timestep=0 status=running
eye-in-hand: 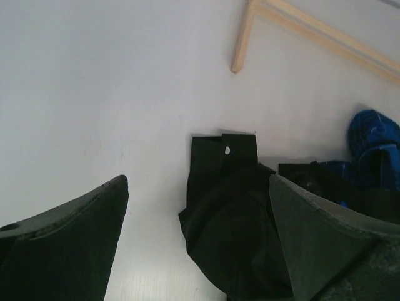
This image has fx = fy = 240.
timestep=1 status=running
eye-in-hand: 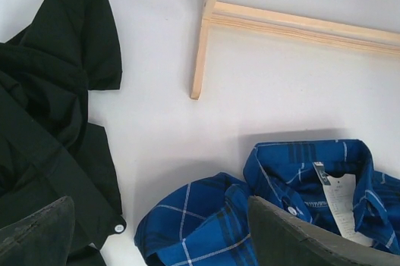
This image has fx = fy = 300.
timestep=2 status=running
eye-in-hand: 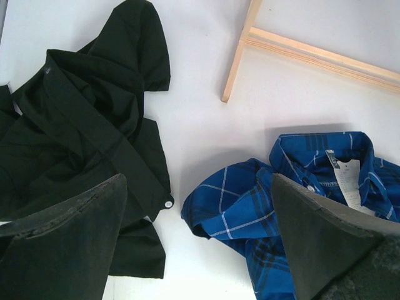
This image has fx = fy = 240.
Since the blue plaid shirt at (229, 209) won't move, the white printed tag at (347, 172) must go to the left in the image to meet it.
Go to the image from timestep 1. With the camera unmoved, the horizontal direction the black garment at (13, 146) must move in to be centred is right.
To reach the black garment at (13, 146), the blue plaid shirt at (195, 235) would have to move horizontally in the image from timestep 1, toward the left.
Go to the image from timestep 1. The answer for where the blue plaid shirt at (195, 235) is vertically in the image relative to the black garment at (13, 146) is down.
